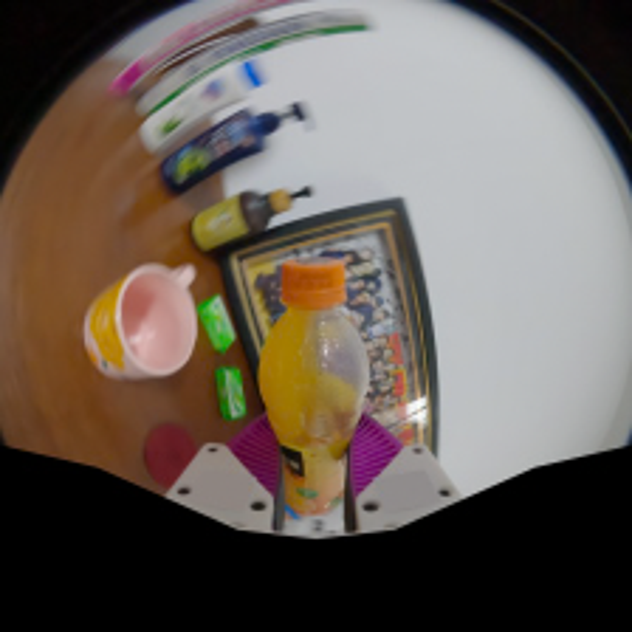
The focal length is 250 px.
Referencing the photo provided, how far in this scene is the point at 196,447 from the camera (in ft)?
0.886

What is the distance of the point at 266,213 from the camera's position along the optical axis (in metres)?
0.343

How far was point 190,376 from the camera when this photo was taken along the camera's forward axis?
307 millimetres

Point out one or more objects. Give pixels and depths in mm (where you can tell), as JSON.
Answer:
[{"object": "table", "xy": [481, 142], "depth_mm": 370}, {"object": "bottle", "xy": [311, 382]}]

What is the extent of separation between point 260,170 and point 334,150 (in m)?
0.166

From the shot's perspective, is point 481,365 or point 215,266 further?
point 481,365

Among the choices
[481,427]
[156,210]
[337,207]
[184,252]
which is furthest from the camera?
[481,427]

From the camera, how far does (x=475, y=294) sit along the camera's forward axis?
1.473 ft

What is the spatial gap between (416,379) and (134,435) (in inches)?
19.17

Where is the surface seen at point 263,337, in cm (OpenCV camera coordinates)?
(-10.2, 4.3, 45.8)

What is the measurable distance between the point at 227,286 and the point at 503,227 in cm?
60.3

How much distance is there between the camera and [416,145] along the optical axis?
408 mm

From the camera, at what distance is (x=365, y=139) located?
424 millimetres

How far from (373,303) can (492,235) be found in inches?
12.65

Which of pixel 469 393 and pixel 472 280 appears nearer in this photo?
pixel 472 280

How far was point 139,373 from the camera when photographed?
159mm

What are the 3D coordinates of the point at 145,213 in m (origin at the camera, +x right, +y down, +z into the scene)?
(-0.242, -0.143, 0.260)

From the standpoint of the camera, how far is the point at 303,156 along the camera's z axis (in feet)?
1.479
